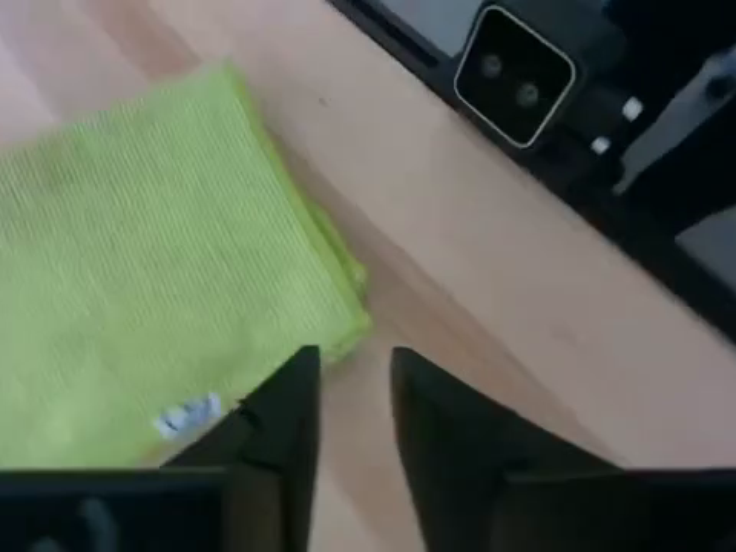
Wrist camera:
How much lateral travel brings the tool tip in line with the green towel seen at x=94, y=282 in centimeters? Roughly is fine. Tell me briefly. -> About 9 cm to the left, I think.
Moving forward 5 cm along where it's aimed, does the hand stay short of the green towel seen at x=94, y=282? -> yes
